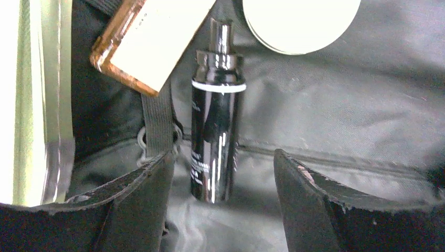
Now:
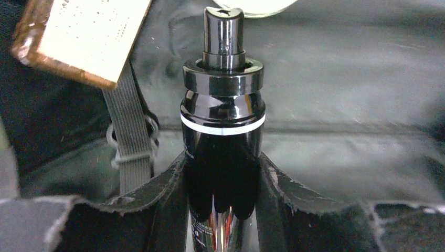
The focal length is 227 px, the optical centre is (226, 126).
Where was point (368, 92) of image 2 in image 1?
[375, 132]
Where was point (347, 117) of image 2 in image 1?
[354, 152]
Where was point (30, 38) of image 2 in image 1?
[107, 51]
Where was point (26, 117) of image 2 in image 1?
[86, 113]
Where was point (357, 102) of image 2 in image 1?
[364, 140]
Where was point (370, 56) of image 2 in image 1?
[380, 102]
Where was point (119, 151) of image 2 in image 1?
[145, 152]
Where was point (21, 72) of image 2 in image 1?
[91, 75]
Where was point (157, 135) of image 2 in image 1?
[180, 142]
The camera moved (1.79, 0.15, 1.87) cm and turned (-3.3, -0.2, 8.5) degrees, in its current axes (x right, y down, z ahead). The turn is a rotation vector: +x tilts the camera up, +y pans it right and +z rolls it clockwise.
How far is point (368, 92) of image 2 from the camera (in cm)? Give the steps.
Match in image 1: (375, 132)
Lens distortion: small
Without the rotation = (375, 132) rotated by (3.3, 0.2, -8.5) degrees = (375, 97)
Parallax in x = 375 - 368 = 7 px, too small to triangulate
Estimated depth ~ 17.3 cm
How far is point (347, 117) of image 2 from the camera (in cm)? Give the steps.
Match in image 1: (354, 152)
Lens distortion: small
Without the rotation = (354, 152) rotated by (3.3, 0.2, -8.5) degrees = (356, 120)
Parallax in x = 356 - 347 = 9 px, too small to triangulate
Estimated depth ~ 18.0 cm
